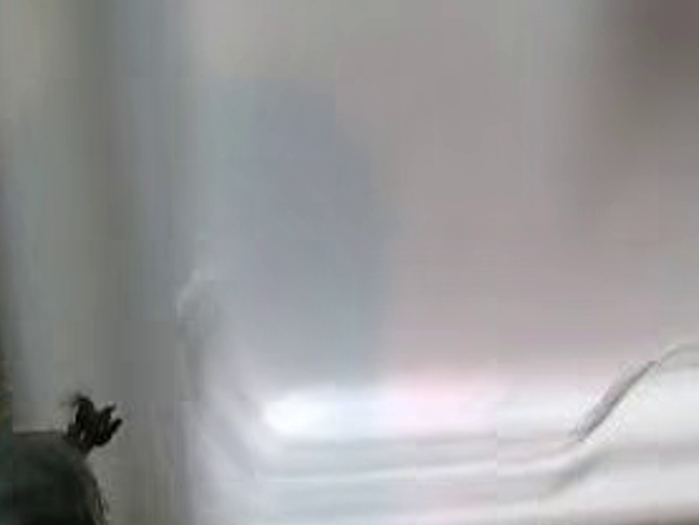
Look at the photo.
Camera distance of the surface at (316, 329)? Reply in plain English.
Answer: The estimated depth of the surface at (316, 329) from the camera is 12.5 inches.
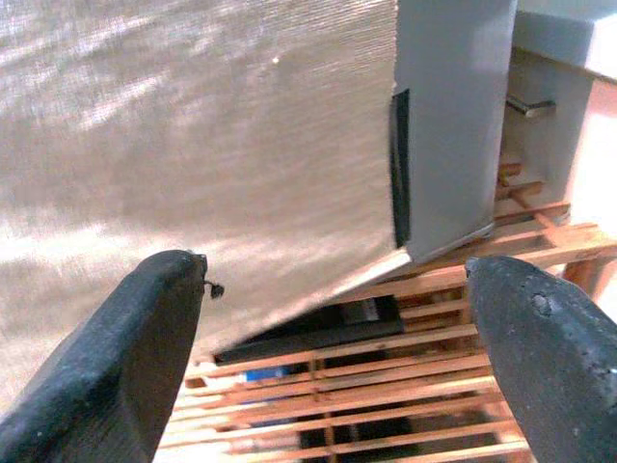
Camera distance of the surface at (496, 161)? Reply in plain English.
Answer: The estimated depth of the surface at (496, 161) from the camera is 13.1 inches.
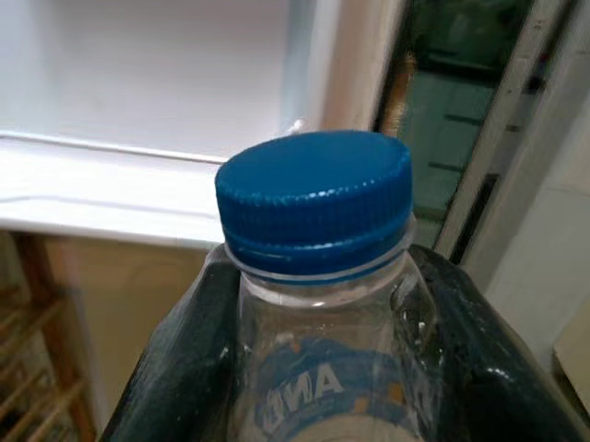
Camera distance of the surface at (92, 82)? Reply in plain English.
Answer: The estimated depth of the surface at (92, 82) from the camera is 9.9 inches.
